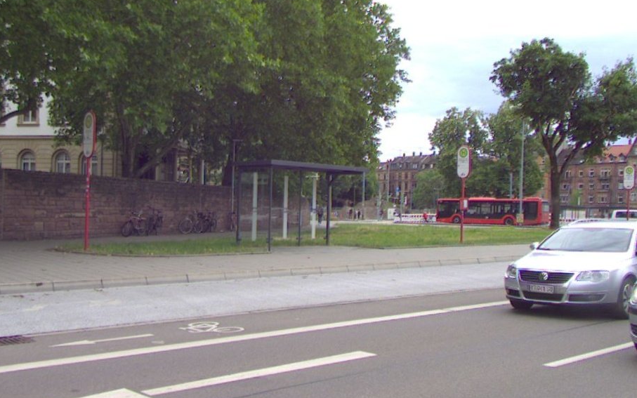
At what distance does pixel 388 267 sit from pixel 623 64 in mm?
30306

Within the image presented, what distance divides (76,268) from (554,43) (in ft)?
118

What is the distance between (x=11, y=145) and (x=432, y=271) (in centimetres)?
4104

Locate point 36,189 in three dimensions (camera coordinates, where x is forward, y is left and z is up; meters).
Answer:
(22.02, 9.36, 0.30)

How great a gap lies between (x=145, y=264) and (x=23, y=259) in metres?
2.77

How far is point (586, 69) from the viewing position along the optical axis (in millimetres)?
42568

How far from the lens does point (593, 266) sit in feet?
37.4

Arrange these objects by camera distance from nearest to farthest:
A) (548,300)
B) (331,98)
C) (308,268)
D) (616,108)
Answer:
(548,300) < (308,268) < (331,98) < (616,108)

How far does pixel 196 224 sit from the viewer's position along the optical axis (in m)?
32.0

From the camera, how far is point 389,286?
596 inches

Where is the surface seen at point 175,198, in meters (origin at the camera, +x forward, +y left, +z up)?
(30.70, 6.39, 0.03)

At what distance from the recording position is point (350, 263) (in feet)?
58.1

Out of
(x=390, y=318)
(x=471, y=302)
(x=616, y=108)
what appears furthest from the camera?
(x=616, y=108)

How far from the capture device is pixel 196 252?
1809 cm

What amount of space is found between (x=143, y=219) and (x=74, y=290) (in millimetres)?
16339

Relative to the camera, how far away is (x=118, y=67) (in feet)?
60.1

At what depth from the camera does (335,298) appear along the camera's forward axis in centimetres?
1281

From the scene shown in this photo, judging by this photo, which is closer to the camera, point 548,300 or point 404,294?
point 548,300

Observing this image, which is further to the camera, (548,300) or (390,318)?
(548,300)

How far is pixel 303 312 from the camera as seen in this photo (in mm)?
11051

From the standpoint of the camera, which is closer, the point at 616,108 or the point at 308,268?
the point at 308,268

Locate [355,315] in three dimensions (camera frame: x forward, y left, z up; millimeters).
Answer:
(10868, -519, -1710)

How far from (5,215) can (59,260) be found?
7.40 meters
